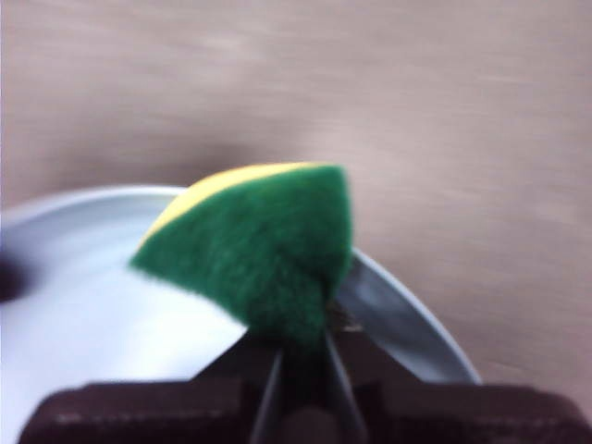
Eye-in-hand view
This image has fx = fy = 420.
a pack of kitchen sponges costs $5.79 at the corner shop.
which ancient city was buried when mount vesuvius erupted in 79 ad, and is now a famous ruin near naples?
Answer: that was pompeii.
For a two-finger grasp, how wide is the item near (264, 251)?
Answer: It measures about 0.048 m.
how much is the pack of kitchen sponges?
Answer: the pack costs $5.79.
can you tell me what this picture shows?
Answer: a dark gripper is holding a squished green and yellow piece over a round, pale dish on a blurry brownish surface.
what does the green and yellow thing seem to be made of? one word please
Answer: sponge
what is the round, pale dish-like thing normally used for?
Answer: holding or serving food
